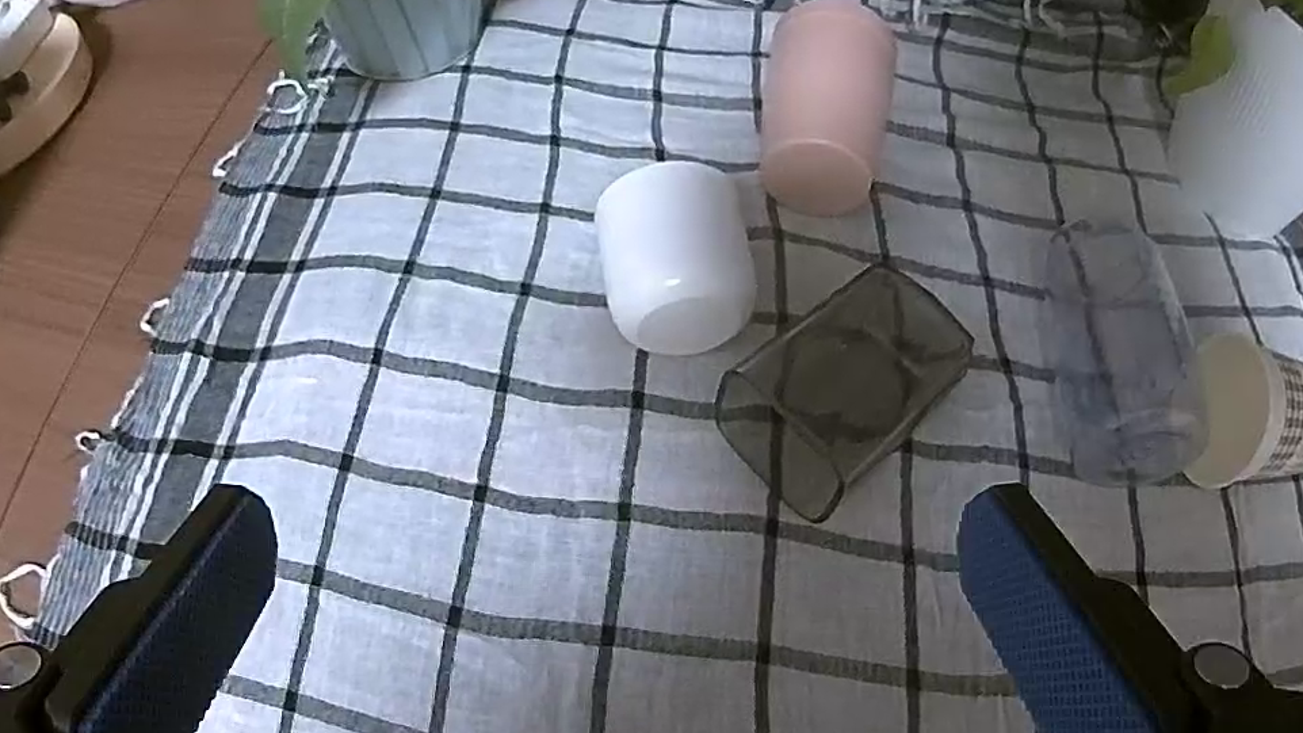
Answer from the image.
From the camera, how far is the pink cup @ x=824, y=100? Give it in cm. 39.9
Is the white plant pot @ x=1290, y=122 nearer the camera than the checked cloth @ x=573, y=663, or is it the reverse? checked cloth
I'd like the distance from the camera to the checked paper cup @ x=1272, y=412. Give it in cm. 27.2
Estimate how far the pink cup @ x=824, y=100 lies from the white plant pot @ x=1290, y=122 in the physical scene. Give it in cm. 27.9
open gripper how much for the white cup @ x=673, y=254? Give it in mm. 63
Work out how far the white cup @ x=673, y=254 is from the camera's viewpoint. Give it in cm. 33.9
